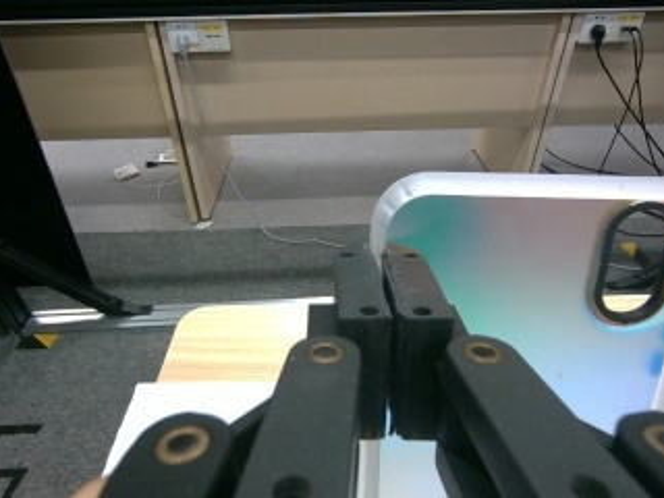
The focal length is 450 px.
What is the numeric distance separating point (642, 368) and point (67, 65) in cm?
155.7

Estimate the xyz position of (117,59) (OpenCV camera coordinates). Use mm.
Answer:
(-629, -558, 1320)

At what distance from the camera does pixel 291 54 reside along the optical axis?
138.5cm

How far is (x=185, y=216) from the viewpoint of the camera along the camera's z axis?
5.514ft

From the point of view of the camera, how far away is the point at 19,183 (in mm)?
1017

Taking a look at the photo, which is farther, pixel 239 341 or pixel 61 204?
pixel 61 204

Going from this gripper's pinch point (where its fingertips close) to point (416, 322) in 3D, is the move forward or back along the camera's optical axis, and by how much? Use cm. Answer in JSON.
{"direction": "back", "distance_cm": 3.7}

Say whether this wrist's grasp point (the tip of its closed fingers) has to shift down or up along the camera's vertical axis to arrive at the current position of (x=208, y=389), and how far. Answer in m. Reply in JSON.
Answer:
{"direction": "down", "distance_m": 0.086}

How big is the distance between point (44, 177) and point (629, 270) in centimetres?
162.3

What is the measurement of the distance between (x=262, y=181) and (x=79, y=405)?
1.128 metres

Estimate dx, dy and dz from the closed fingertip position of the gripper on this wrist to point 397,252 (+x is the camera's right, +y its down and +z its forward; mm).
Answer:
(6, -7, 1)

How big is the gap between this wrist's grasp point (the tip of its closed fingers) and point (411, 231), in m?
0.028

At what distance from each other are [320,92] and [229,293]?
2.297 ft

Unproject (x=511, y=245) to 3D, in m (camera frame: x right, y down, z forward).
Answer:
(0.055, -0.001, 0.137)

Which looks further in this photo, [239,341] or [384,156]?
[384,156]

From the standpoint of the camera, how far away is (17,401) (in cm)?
103.3

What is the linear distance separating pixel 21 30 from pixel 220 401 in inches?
55.64

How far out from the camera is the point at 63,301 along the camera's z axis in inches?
50.30

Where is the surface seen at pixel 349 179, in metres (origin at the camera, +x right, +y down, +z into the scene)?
(0.076, -0.295, 1.914)

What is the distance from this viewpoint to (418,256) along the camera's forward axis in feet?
0.359

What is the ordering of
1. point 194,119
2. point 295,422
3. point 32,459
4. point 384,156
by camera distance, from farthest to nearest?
point 384,156, point 194,119, point 32,459, point 295,422

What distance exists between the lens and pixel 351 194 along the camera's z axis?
1.818m

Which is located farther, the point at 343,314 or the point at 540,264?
the point at 540,264

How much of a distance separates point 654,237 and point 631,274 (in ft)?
0.919

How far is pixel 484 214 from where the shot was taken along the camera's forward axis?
0.427ft

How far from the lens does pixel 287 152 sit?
212.8cm

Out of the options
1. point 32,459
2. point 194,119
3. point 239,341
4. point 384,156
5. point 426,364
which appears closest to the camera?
point 426,364
